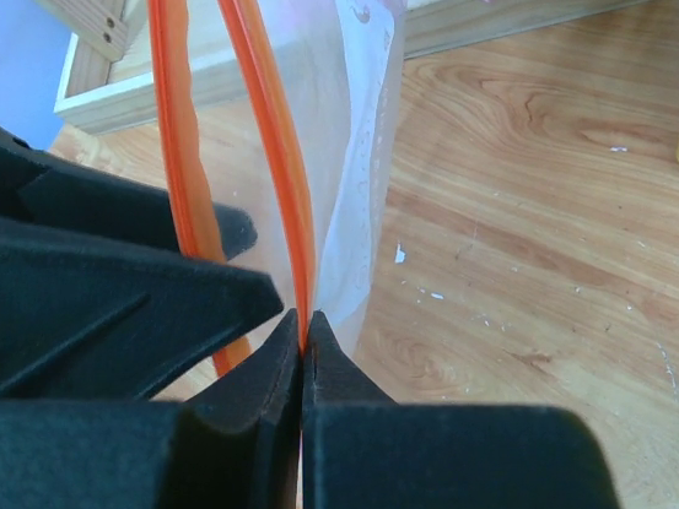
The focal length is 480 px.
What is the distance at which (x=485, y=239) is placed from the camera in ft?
1.094

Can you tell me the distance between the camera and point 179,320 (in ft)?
0.399

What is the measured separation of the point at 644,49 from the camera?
32.9cm

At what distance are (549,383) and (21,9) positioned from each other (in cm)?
67.5

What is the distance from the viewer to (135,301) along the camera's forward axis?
0.115 meters

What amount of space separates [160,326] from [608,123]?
32.2cm

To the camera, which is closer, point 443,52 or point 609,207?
point 609,207

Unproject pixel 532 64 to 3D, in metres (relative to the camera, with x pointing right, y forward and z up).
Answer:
(0.143, 0.359, 0.141)

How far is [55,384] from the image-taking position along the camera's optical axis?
11.4 cm

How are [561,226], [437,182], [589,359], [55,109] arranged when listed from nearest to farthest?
[589,359] < [561,226] < [437,182] < [55,109]

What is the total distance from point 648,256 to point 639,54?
0.144 meters

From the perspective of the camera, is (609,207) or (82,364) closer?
(82,364)

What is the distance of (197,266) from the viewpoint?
120 millimetres

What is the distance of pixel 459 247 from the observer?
339 mm

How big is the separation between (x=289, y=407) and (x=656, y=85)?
0.353m

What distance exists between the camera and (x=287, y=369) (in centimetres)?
9.6

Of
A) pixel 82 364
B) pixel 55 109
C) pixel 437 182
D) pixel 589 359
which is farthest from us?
pixel 55 109

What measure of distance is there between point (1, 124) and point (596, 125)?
25.41 inches

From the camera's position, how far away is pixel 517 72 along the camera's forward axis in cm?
36.2

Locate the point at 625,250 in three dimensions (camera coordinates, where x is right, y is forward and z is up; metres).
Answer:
(0.177, 0.297, 0.002)

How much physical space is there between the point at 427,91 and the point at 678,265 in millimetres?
215

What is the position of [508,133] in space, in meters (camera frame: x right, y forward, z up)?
(0.123, 0.350, 0.088)

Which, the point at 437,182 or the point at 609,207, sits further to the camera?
the point at 437,182
